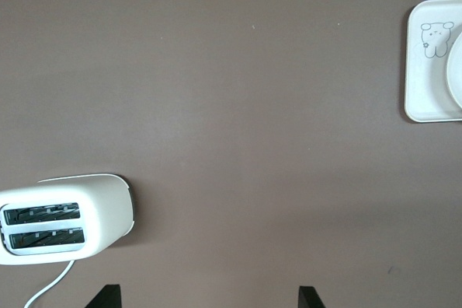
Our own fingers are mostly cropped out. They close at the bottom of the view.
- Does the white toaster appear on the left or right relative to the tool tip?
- The white toaster is positioned to the gripper's left.
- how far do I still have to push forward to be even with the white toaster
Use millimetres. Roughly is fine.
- The along-axis distance from the fingertips to the white toaster works out to 331 millimeters.
